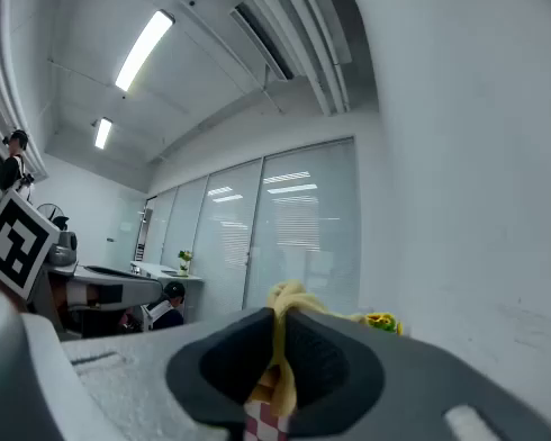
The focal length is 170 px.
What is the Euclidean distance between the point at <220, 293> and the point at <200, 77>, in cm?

298.7 centimeters.

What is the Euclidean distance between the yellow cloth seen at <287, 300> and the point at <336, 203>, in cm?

144.4 centimeters.

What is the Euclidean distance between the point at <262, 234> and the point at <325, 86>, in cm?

180.6 centimeters.

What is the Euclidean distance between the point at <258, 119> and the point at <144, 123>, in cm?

253.7 centimeters.

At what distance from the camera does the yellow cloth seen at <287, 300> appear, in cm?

10.9 centimeters.

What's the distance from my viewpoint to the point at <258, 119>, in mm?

2359 millimeters.

